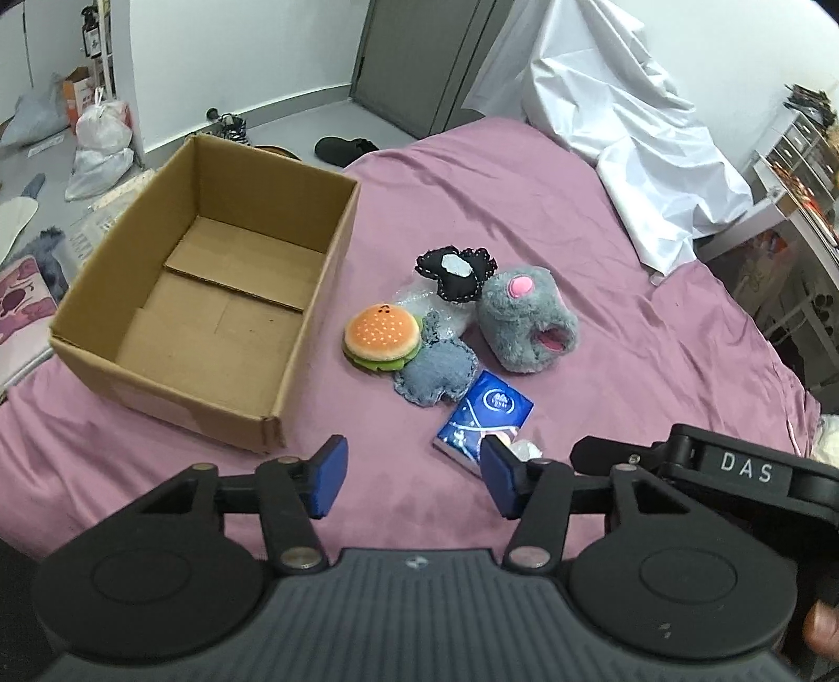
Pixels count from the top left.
Along the camera's axes, how far is it from the burger plush at (383, 339) to the blue tissue pack at (485, 417) in each of left/right, up/down and forward/back? Use centimetres. Roughly is fine.
7 centimetres right, then 6 centimetres down, then 0 centimetres back

What horizontal direction, left or right, takes the burger plush to the empty cardboard box at (210, 315) in this picture?
Left

Does the burger plush measure wider than 7.6 centimetres?
No

In the picture, would the grey furry slipper be moved right or left to get to the empty cardboard box at (210, 315)?
Left

